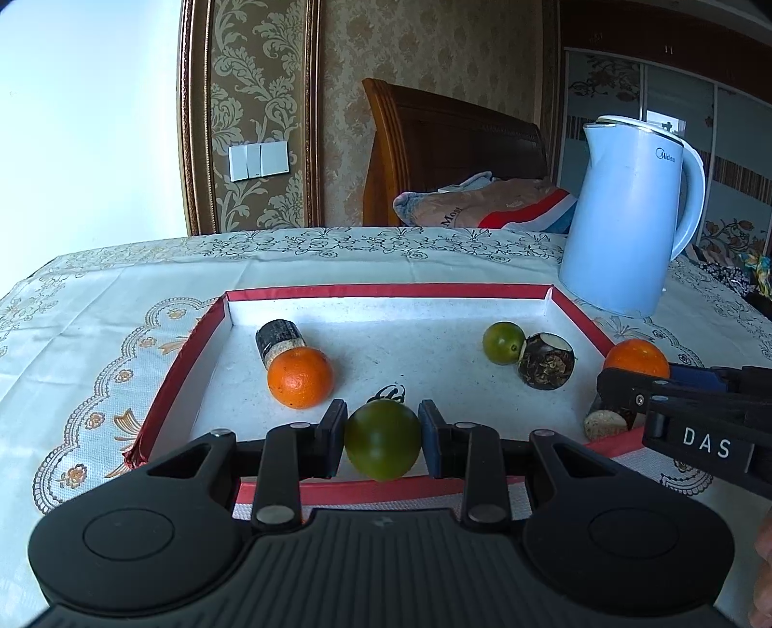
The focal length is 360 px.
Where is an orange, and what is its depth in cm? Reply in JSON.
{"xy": [301, 380], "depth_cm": 21.5}
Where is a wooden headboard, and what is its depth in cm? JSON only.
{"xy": [433, 140], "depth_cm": 125.8}
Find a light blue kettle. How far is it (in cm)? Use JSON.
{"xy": [626, 236], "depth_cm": 34.0}
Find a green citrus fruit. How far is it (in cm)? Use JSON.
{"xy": [381, 439], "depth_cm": 13.0}
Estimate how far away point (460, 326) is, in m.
0.323
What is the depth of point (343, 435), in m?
0.134
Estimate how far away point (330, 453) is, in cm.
10.3
